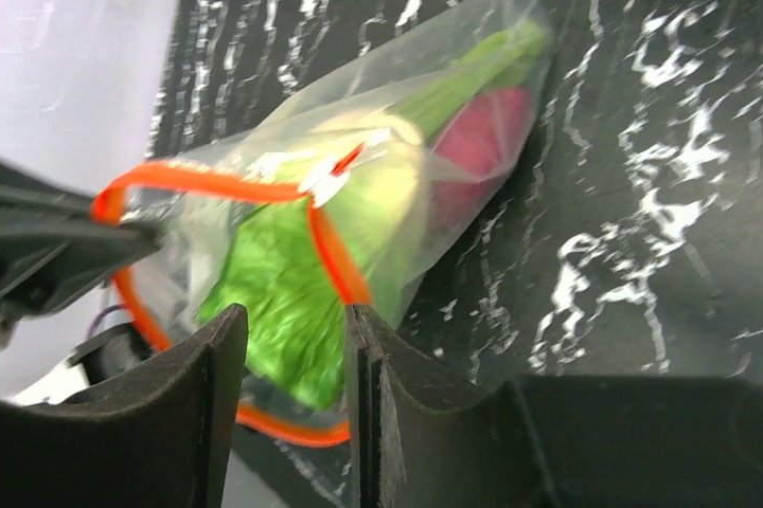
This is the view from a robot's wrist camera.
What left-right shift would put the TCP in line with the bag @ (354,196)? right by 2.8 centimeters
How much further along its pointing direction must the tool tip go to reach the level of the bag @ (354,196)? approx. 9.2 centimeters
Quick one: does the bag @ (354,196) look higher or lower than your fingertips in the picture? higher
